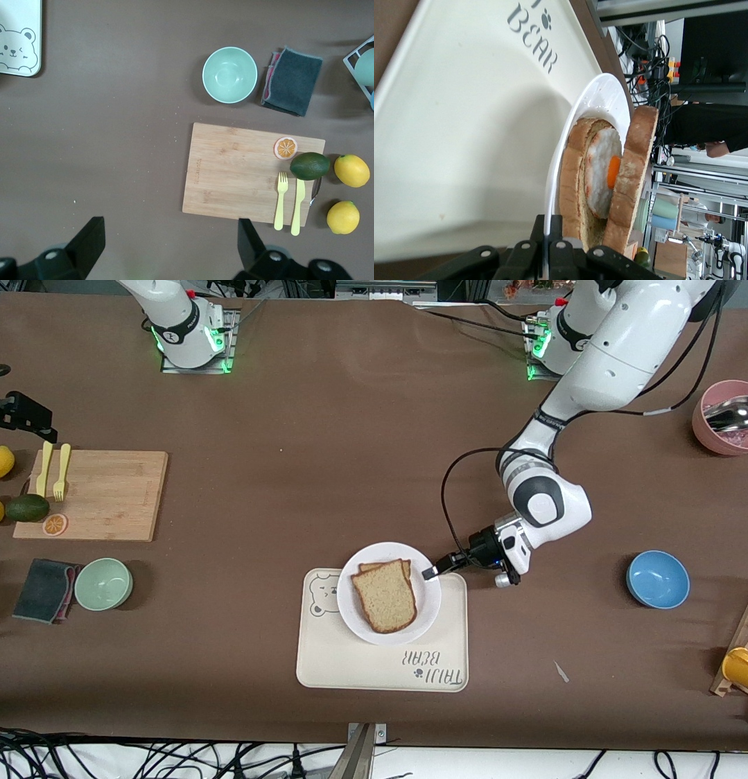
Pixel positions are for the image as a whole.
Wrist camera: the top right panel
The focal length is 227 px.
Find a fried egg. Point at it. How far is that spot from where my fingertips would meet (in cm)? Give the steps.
Where the fingertips would meet: at (548, 228), depth ~ 16.4 cm
Fried egg: at (599, 175), depth ~ 20.1 cm
Forward = object depth - fingertip depth = 20.1 - 16.4 = 3.7 cm
Right of the fingertips ~ 4.3 cm
Down from the fingertips ~ -3.3 cm
Distance = sqrt(forward**2 + right**2 + down**2) = sqrt(3.7**2 + 4.3**2 + (-3.3)**2) = 6.6 cm
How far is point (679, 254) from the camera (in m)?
2.532
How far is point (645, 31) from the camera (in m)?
0.501
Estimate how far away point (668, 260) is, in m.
2.529
